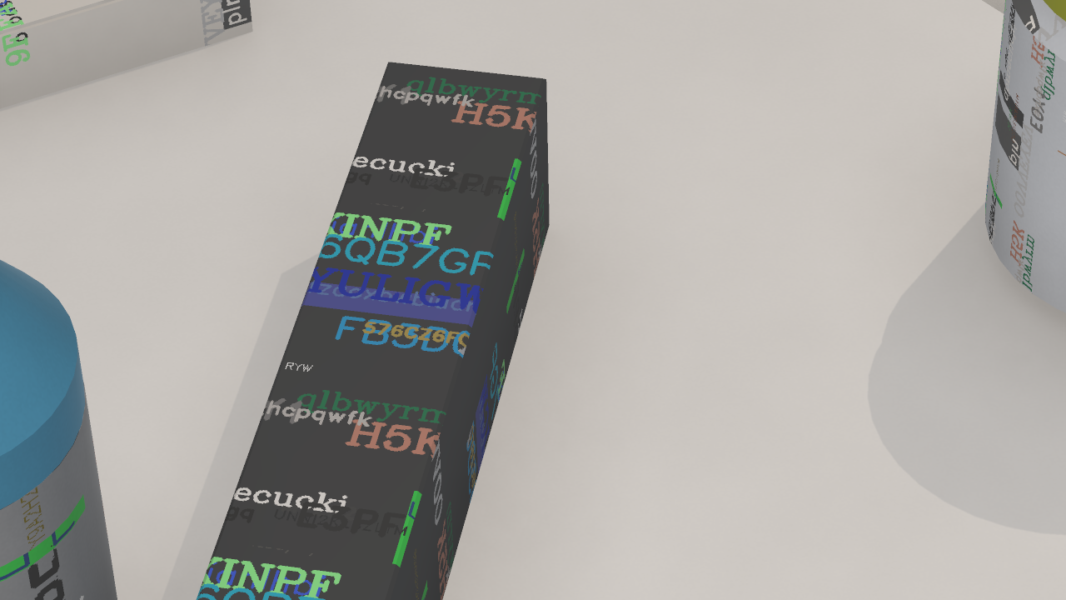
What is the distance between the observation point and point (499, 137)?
0.759 m

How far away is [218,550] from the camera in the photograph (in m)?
0.667

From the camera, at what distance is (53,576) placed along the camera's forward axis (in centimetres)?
65.3

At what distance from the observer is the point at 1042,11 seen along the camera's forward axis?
28.98 inches

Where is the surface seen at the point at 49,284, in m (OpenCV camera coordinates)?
(-0.116, -0.004, 0.795)

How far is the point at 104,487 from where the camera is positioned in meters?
0.745

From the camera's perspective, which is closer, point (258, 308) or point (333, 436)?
point (333, 436)

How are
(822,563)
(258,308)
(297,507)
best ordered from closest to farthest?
(297,507)
(822,563)
(258,308)

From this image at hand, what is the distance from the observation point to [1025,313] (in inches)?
30.77

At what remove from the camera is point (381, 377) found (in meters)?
0.702

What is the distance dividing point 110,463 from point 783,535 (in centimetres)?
15.3

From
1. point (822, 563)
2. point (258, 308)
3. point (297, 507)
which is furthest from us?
point (258, 308)

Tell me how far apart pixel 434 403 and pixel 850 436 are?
10.9 cm

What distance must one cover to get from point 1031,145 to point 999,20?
0.117 meters

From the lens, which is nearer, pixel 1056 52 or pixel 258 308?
pixel 1056 52

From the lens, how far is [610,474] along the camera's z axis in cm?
74.5

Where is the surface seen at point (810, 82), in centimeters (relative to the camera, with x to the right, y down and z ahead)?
(7.1, -5.6, 84.6)

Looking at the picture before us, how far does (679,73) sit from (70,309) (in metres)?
0.170

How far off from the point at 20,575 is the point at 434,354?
109 millimetres

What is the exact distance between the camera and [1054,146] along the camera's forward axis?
74.5cm

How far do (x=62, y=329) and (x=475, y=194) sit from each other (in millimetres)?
132

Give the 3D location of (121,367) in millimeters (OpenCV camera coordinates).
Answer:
(-96, 16, 774)
